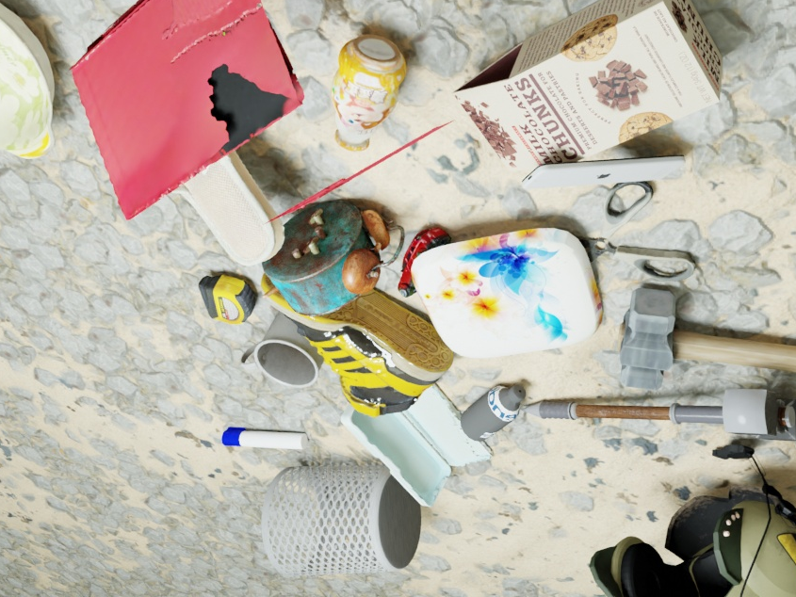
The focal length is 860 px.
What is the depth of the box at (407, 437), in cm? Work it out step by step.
Edges: (348, 407), (429, 506)
Actual size parallel to the image plane ≈ 16.7 cm
Apparent size = √((429 − 348)² + (506 − 407)²) = 128 px
Distance from the camera = focal length × actual size ÷ apparent size = 860 × 16.7 ÷ 128 = 112.2 cm
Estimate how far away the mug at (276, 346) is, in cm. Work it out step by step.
Edges: (263, 338), (315, 381)
Actual size parallel to the image plane ≈ 8.6 cm
Apparent size = √((315 − 263)² + (381 − 338)²) = 67 px
Distance from the camera = focal length × actual size ÷ apparent size = 860 × 8.6 ÷ 67 = 110.4 cm
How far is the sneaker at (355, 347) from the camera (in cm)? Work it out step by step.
Edges: (264, 275), (375, 416)
Actual size parallel to the image plane ≈ 21.2 cm
Apparent size = √((375 − 264)² + (416 − 275)²) = 179 px
Distance from the camera = focal length × actual size ÷ apparent size = 860 × 21.2 ÷ 179 = 101.9 cm
